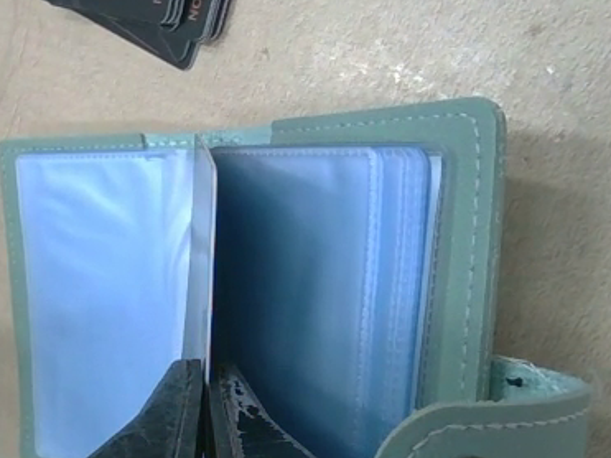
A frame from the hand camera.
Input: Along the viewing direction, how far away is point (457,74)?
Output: approximately 14.8 cm
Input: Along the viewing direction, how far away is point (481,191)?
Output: approximately 11.7 cm
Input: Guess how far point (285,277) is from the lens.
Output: approximately 14.0 cm
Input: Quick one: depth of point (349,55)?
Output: approximately 16.1 cm
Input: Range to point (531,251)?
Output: approximately 14.2 cm
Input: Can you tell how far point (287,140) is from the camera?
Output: approximately 14.7 cm
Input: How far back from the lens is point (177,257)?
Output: approximately 16.2 cm
